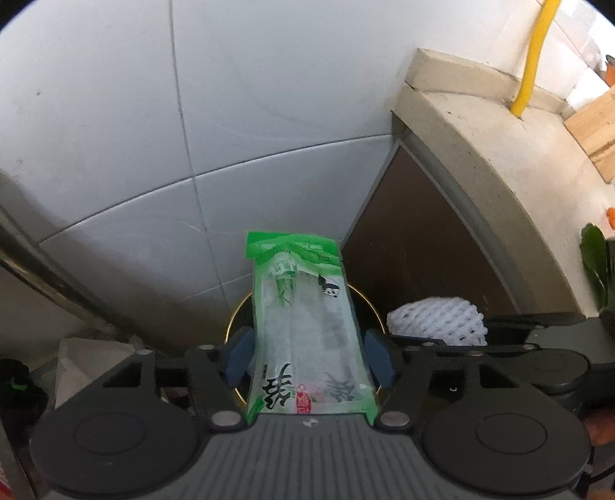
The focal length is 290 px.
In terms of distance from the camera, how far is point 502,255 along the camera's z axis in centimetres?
21.9

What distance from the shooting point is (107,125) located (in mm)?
137

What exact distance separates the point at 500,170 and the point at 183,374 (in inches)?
9.90

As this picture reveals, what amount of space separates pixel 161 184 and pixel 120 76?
10.6cm

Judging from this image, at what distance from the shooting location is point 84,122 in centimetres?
12.3

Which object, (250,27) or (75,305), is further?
(75,305)

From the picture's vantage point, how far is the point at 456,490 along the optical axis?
0.116 ft

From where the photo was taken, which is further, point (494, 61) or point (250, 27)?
point (494, 61)

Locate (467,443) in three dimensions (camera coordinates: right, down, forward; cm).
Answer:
(3.4, 3.8, 4.5)

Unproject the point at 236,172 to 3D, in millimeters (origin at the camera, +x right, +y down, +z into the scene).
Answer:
(-66, -85, 245)

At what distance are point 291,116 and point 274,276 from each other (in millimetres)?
139

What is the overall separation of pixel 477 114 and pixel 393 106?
92 millimetres

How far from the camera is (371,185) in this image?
371 mm

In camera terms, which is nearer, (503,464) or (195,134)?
(503,464)

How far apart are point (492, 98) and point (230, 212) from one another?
0.356 metres

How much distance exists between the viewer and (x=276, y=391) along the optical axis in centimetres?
12.4

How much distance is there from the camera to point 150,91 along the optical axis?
135 millimetres

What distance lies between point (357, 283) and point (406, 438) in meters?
0.478

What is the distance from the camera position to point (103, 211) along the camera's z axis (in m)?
0.196

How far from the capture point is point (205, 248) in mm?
325

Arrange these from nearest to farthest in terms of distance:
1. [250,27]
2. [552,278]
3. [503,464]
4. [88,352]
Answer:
[503,464], [250,27], [552,278], [88,352]

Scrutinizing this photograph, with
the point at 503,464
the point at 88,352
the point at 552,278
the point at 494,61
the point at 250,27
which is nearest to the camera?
the point at 503,464

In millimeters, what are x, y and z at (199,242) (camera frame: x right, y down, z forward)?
(-125, -27, 309)
